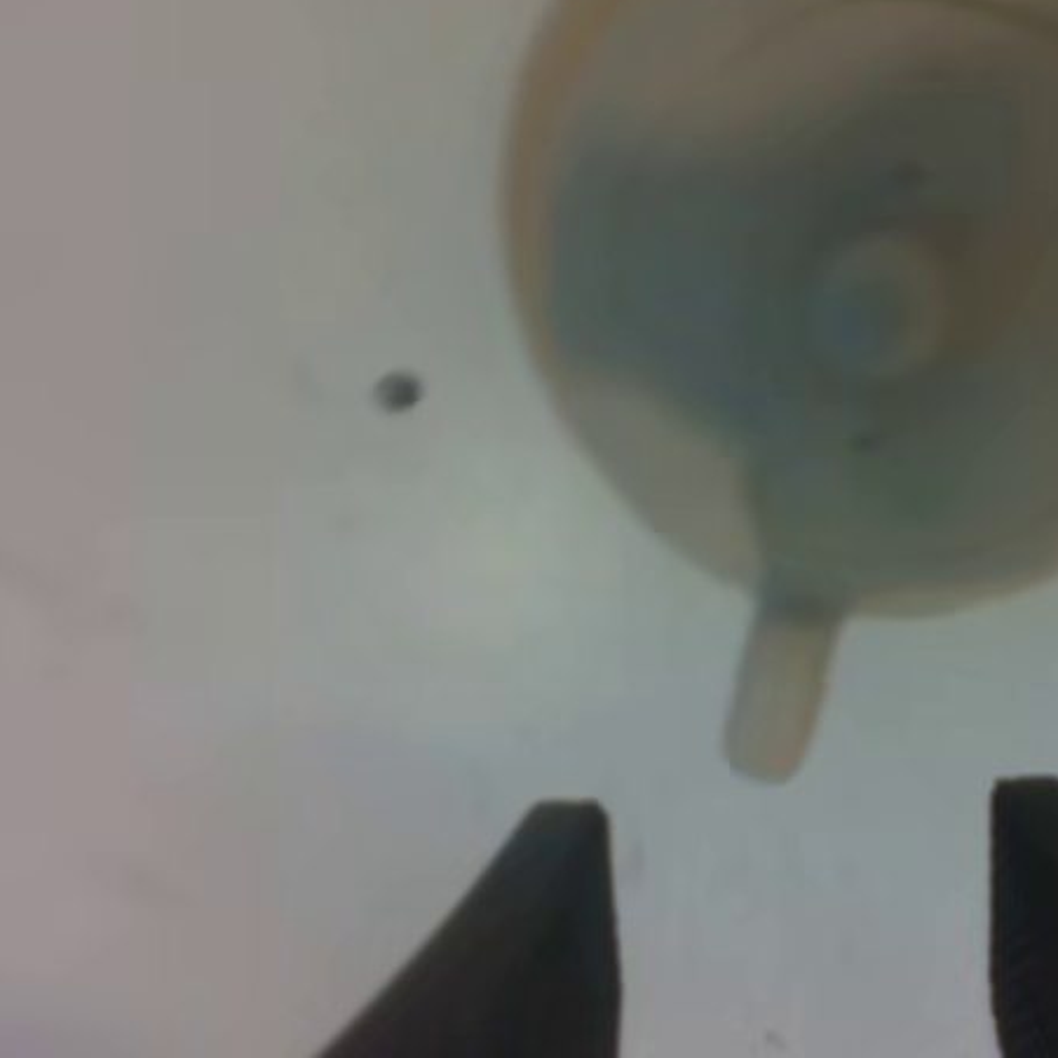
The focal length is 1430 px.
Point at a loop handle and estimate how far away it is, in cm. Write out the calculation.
Pixel: (777, 686)
Endpoints: (737, 678), (819, 699)
Apparent size = sqrt((819 - 737)^2 + (699 - 678)^2) = 85 px
Real size: about 1.4 cm
Distance from the camera = focal length * real size / apparent size = 1430 * 1.4 / 85 = 23.6 cm
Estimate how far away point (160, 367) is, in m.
0.228
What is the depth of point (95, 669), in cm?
24.5
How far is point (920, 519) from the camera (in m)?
0.222
